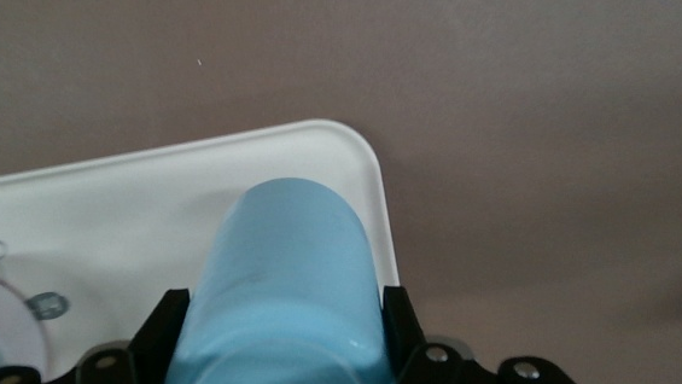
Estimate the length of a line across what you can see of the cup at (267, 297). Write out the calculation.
True size ≈ 5.3 cm
Edge pixels: (192, 297), (379, 297)
Size in the image = 379 - 192 = 187 px
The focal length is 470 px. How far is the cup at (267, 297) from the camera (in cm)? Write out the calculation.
Distance = focal length · true size / size in the image = 470 · 5.3 / 187 = 13.3 cm
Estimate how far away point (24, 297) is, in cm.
26.5
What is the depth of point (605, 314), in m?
0.278
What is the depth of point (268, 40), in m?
0.261
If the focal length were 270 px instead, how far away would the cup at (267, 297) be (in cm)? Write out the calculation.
Distance = focal length · true size / size in the image = 270 · 5.3 / 187 = 7.7 cm
